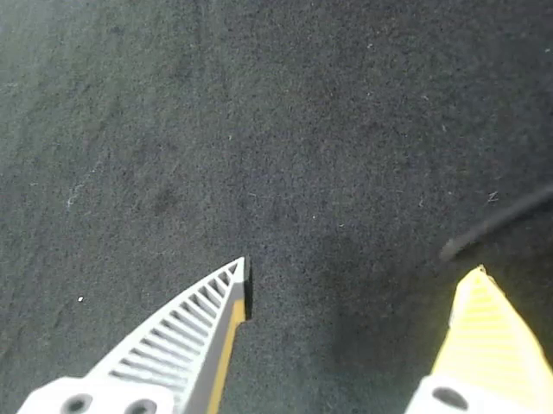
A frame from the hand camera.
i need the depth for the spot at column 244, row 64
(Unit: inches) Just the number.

7.6

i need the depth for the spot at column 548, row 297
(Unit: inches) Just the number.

5.1

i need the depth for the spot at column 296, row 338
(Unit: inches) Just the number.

6.0

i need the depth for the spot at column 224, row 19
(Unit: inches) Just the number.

8.0

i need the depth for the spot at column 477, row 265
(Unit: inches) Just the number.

5.5

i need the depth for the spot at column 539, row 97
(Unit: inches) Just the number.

5.8

